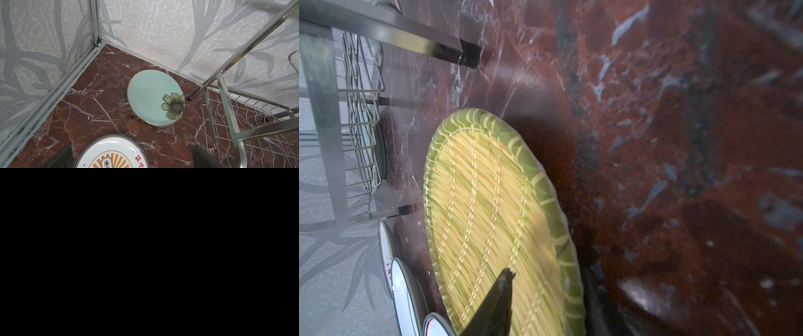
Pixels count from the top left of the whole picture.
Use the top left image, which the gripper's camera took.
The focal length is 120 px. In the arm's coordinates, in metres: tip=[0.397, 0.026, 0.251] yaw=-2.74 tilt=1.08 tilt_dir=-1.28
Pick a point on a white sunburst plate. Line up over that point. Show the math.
White sunburst plate: at (110, 165)
Going straight down, the gripper lands at: (113, 167)
Gap right in the picture ~ -0.009 m
Gap up in the picture ~ 0.005 m
Picture right, in the arm's axes = (cos(yaw), sin(yaw)) = (cos(-2.74), sin(-2.74)) = (-0.920, -0.391)
Picture up, in the arm's axes = (-sin(yaw), cos(yaw)) = (0.391, -0.920)
Move = gap right * picture right + gap up * picture up = -0.009 * (-0.920, -0.391) + 0.005 * (0.391, -0.920) = (0.010, -0.001) m
Target = tip + move = (0.397, 0.026) + (0.010, -0.001) = (0.407, 0.025) m
Distance to move = sqrt(0.010**2 + (-0.001)**2) = 0.010 m
Lined up before moving (within 0.02 m)? 0.010 < 0.02, so yes
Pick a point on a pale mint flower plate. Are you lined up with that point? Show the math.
Pale mint flower plate: at (153, 97)
Going straight down, the gripper lands at: (113, 167)
Gap right in the picture ~ 0.120 m
Gap up in the picture ~ 0.187 m
Picture right, in the arm's axes = (cos(yaw), sin(yaw)) = (cos(-2.74), sin(-2.74)) = (-0.920, -0.391)
Picture up, in the arm's axes = (-sin(yaw), cos(yaw)) = (0.391, -0.920)
Move = gap right * picture right + gap up * picture up = 0.120 * (-0.920, -0.391) + 0.187 * (0.391, -0.920) = (-0.037, -0.219) m
Target = tip + move = (0.397, 0.026) + (-0.037, -0.219) = (0.360, -0.193) m
Distance to move = sqrt((-0.037)**2 + (-0.219)**2) = 0.222 m
Lined up (within 0.02 m)? 0.222 >= 0.02, so no
